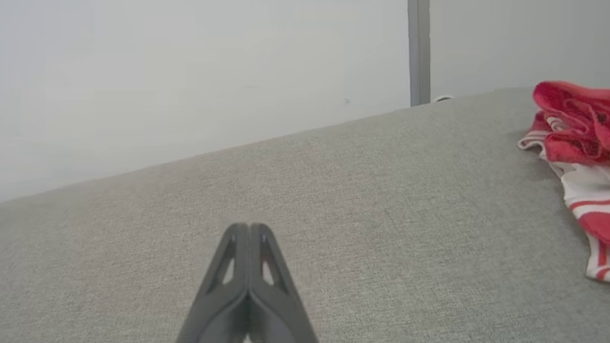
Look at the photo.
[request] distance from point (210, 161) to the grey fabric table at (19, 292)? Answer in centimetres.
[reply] About 21.9cm, straight-line.
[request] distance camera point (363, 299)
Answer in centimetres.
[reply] Estimated at 23.0cm.
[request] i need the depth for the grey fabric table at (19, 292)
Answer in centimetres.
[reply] It's 27.8cm away.
